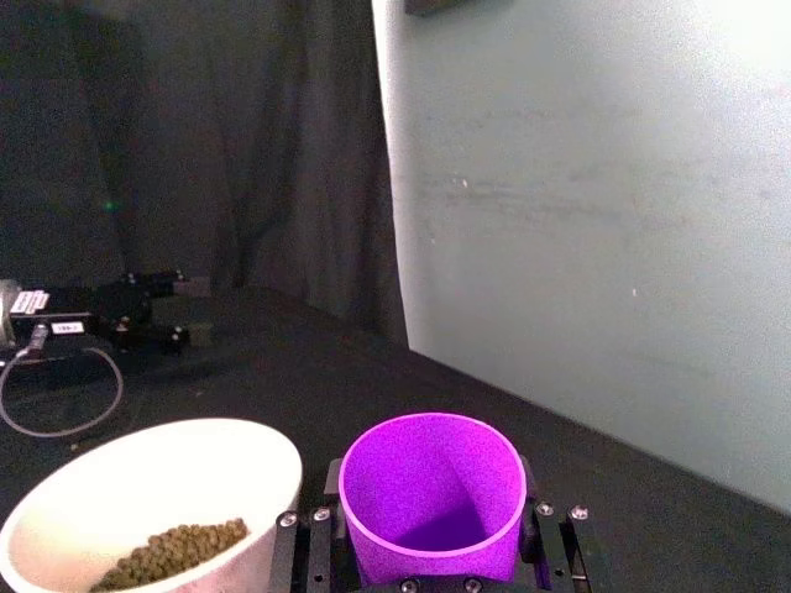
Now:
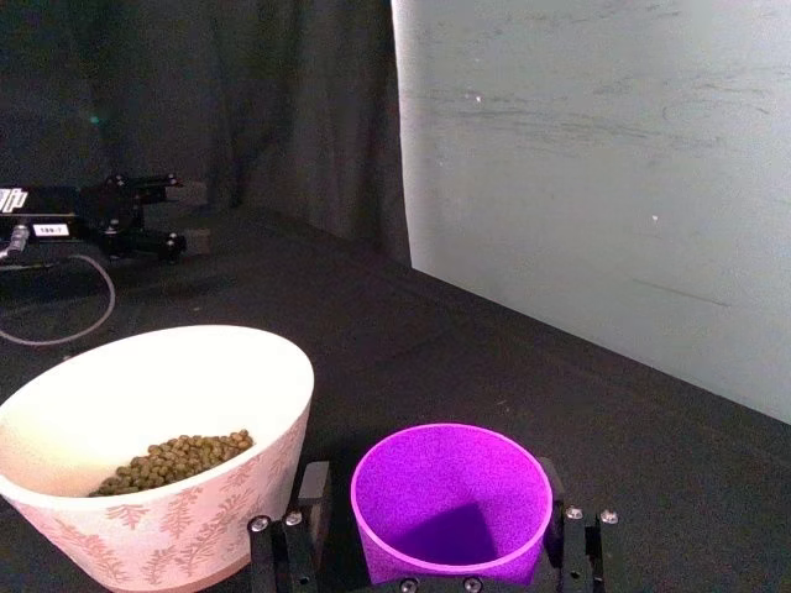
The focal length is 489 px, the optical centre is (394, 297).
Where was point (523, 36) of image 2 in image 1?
[502, 129]
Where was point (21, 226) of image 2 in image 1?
[41, 326]
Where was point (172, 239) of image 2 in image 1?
[177, 333]
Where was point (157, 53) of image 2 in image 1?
[169, 152]
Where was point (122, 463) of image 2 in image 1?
[124, 555]
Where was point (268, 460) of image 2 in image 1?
[259, 552]
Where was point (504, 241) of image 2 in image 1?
[496, 314]
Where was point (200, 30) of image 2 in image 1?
[209, 130]
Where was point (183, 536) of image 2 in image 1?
out of view
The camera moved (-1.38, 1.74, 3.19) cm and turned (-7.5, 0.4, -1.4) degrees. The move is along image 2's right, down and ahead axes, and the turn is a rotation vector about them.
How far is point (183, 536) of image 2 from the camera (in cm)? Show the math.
Match in image 1: out of view, so can't triangulate
Estimated depth ≈ 17.8 cm
